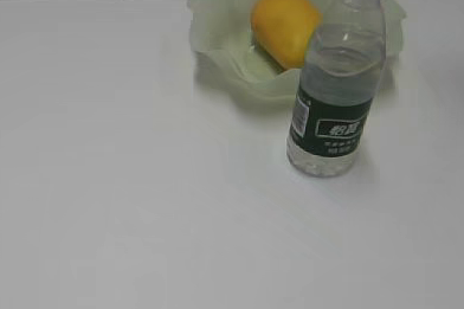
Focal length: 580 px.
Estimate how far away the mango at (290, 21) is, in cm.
56.3
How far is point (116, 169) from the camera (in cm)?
48.8
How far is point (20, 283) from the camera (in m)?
0.409
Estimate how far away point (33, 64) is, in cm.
58.8
